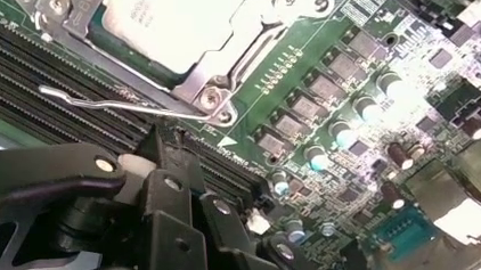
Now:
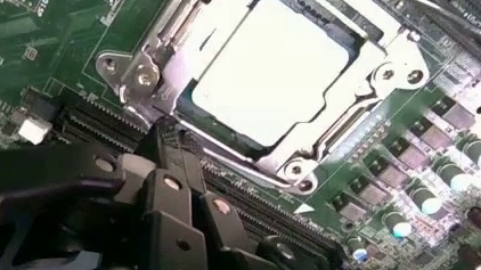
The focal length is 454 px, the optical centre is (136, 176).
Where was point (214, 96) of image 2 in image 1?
[126, 24]
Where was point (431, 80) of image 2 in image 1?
[338, 9]
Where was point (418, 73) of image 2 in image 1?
[324, 1]
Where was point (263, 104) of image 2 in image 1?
[172, 30]
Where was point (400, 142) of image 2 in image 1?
[313, 74]
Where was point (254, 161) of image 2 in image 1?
[170, 90]
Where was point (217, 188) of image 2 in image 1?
[139, 118]
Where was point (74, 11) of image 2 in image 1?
out of view
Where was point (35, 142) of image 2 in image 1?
out of view
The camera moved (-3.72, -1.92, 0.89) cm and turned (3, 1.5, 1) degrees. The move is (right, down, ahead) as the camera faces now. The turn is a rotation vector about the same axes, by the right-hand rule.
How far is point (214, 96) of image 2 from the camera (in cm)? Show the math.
Match in image 1: (126, 24)
Lens distortion: small
With the camera's turn undone = (126, 24) rotated by (-3, -1.5, -1) degrees = (112, 50)
Disparity in x = 112 - 214 = -102 px
Pixels from centre = 112 - 136 = -24 px
Depth = (focal length * move right - pixels from centre * move ahead) / disparity = (454 * (-3.72) - (-24) * 0.89) / (-102) = (-1688.88 - (-21.36)) / (-102) = -1667.52 / (-102) = 16.3 cm
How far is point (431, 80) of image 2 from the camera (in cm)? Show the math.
Match in image 1: (338, 9)
Lens distortion: small
With the camera's turn undone = (338, 9) rotated by (-3, -1.5, -1) degrees = (318, 34)
Disparity in x = 318 - 431 = -113 px
Pixels from centre = 318 - 136 = 182 px
Depth = (focal length * move right - pixels from centre * move ahead) / disparity = (454 * (-3.72) - 182 * 0.89) / (-113) = (-1688.88 - 161.98) / (-113) = -1850.86 / (-113) = 16.4 cm
